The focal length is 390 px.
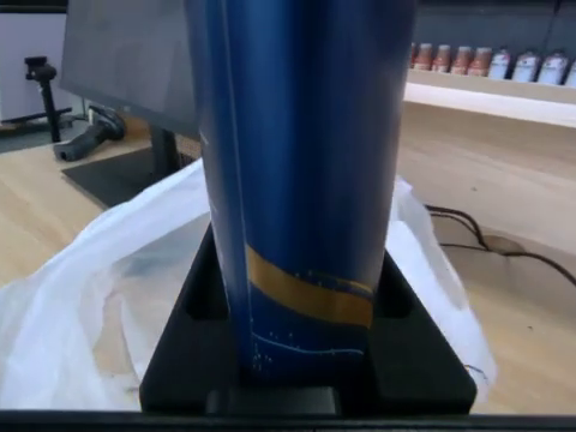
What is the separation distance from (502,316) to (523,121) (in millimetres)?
230

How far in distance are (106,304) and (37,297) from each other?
7.8cm

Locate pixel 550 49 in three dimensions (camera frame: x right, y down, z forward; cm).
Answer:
(114.9, -73.3, 183.9)

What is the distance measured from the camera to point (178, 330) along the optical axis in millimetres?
76

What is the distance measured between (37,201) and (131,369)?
0.36 metres

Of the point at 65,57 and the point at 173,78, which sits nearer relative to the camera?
the point at 173,78

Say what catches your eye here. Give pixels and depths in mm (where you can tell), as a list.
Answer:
- shopping bag [53,324]: 260 mm
- blue tube [300,168]

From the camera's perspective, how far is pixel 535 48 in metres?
1.86

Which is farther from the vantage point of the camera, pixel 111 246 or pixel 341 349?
pixel 111 246

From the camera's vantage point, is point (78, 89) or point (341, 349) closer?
point (341, 349)

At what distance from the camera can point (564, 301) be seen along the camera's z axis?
406 millimetres

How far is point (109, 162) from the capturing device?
0.64 metres

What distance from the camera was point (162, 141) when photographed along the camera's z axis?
571 mm

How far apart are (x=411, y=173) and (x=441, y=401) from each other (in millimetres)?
533

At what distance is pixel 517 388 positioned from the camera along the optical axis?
1.008 ft

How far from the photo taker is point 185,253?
0.39 m

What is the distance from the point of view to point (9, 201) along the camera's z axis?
52.1 centimetres

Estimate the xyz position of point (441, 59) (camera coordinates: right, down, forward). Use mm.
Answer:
(674, -694, 1811)
